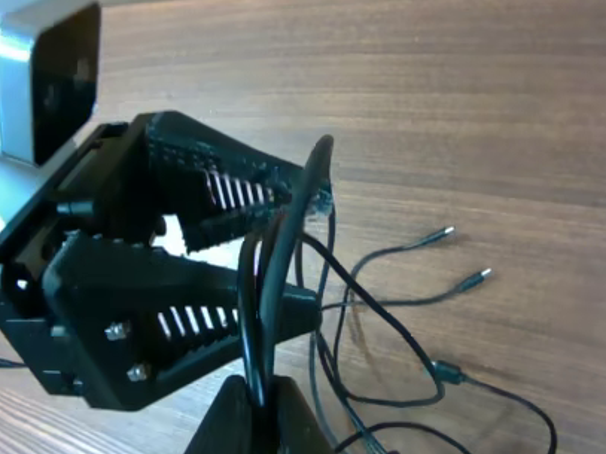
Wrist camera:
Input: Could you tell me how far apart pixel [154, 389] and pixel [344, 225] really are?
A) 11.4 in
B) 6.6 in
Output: A
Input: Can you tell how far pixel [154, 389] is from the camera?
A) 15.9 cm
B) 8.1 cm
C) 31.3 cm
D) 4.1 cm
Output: A
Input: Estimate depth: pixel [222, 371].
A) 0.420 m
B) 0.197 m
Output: A
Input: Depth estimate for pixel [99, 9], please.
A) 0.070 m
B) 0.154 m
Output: B
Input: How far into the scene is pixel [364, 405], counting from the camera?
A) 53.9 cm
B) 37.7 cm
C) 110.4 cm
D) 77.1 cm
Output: B
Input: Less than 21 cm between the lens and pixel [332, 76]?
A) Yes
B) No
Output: B
